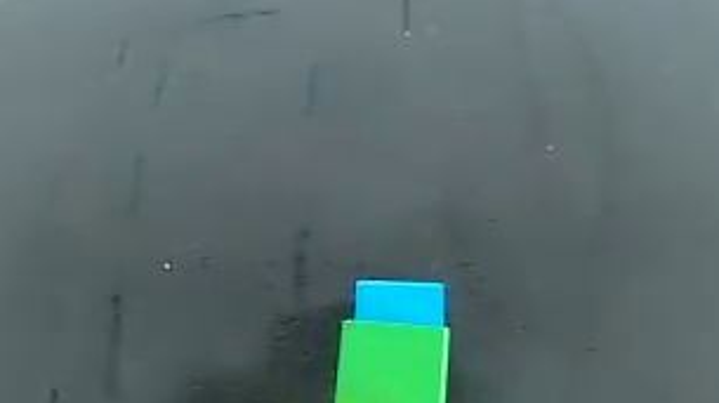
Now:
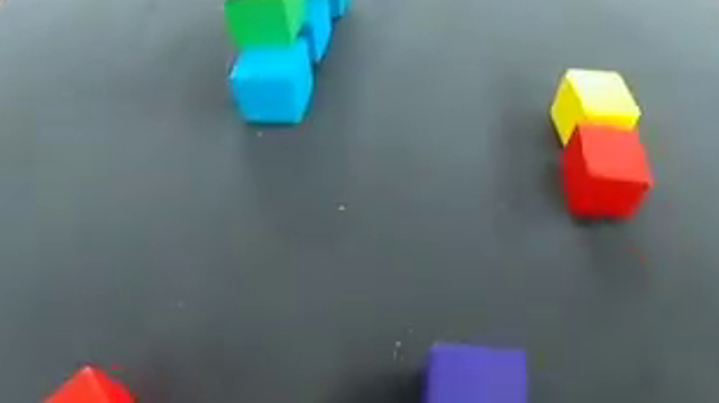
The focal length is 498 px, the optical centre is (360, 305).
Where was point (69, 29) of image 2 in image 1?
[8, 320]
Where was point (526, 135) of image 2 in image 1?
out of view
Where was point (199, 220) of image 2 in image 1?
out of view
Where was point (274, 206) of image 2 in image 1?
out of view
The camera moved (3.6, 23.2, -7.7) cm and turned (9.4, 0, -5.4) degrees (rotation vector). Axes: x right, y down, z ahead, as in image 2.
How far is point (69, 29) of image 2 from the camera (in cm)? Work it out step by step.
In image 1: (8, 320)
Lens distortion: too large to triangulate
Estimated depth ~ 28.3 cm
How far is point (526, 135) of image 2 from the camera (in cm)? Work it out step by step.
In image 1: out of view, so can't triangulate
Estimated depth ~ 22.6 cm
